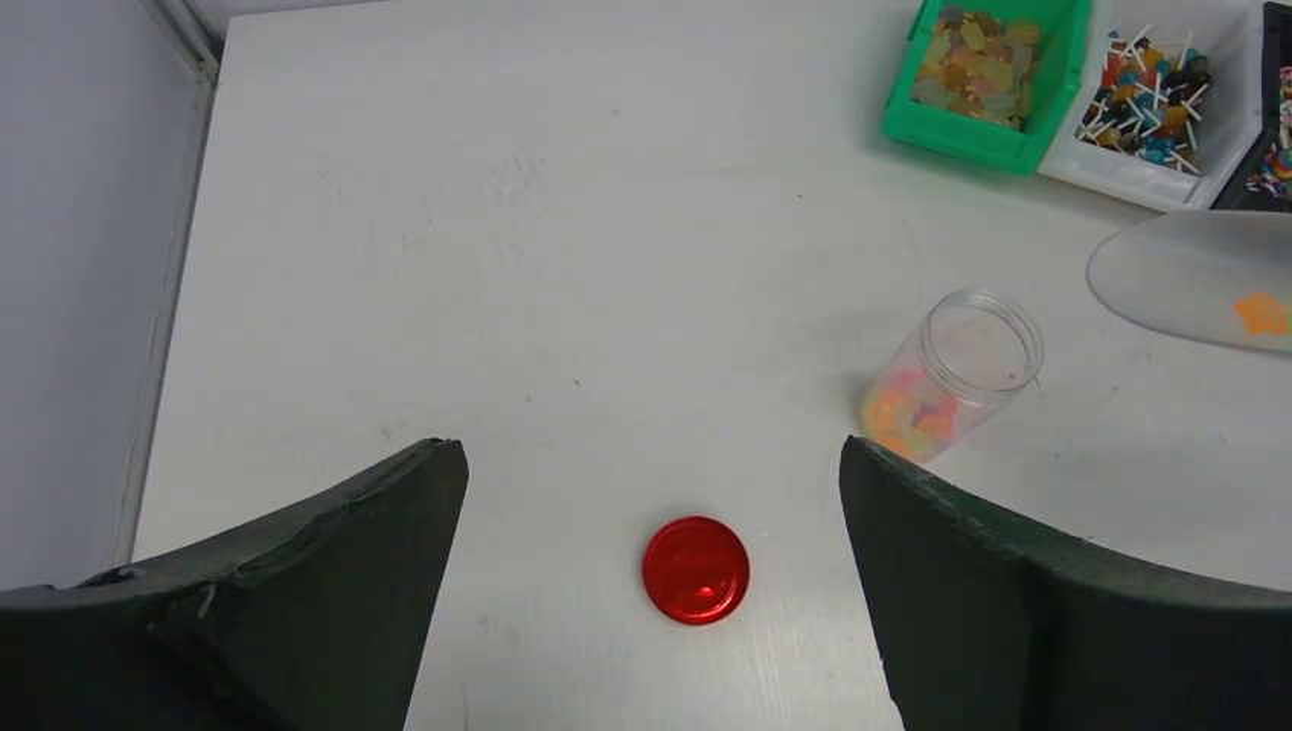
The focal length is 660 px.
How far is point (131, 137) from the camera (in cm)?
55.0
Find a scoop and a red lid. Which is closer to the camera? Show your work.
Scoop: pixel (1190, 273), depth ≈ 28.9 cm
Red lid: pixel (697, 559), depth ≈ 40.4 cm
Compare the depths: 28.9 < 40.4
Answer: scoop
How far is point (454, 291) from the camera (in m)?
0.500
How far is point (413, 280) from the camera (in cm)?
50.5
